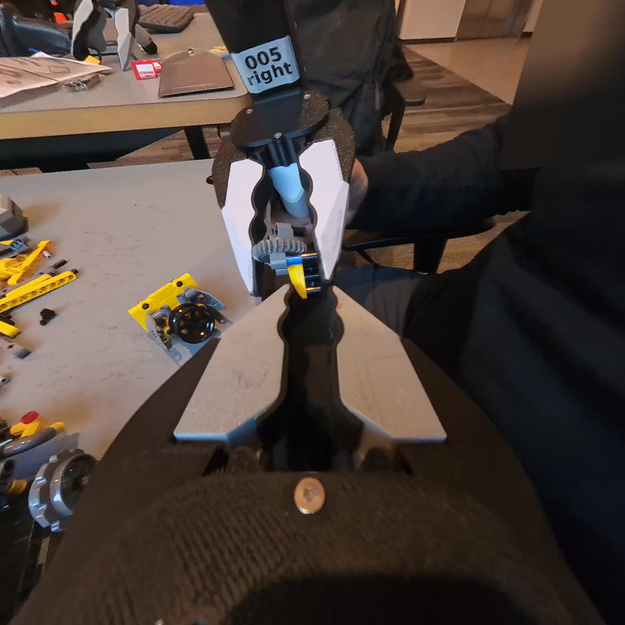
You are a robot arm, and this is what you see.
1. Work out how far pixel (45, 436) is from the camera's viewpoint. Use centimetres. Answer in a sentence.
The z-distance from the camera to pixel (45, 436) is 15.9 cm.
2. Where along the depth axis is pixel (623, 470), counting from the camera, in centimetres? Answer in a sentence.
The distance between the lens and pixel (623, 470) is 12.7 cm.
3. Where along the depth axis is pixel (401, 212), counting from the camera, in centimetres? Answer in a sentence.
Pixel (401, 212) has a depth from the camera of 30.9 cm.
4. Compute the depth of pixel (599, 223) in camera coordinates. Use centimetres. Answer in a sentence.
Pixel (599, 223) is at a depth of 15.1 cm.
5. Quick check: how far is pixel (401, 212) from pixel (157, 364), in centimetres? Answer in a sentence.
Measured in 3D, the distance from pixel (401, 212) to pixel (157, 364) is 29.8 cm.
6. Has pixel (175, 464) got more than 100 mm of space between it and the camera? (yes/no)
No
